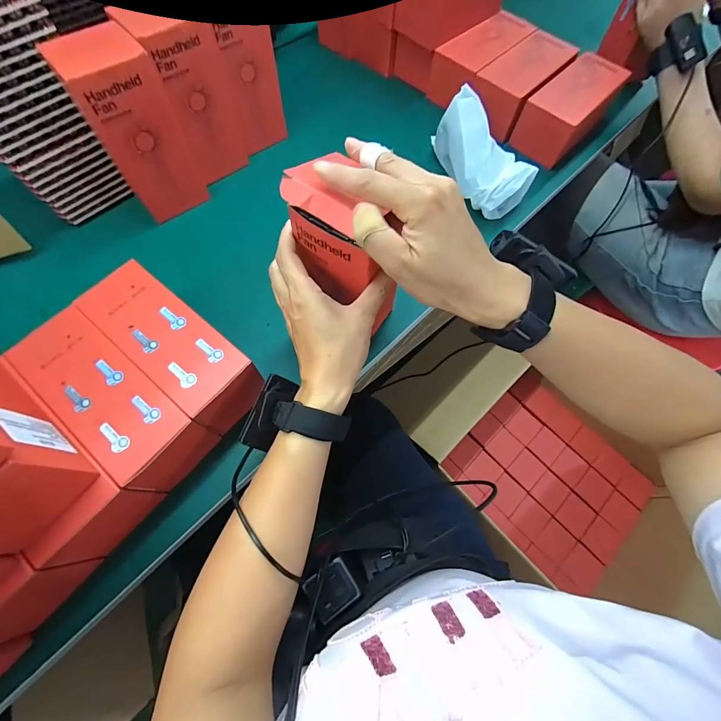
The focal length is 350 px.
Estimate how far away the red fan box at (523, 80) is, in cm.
56.8
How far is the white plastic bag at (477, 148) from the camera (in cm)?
50.4
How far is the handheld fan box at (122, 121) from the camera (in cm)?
42.8
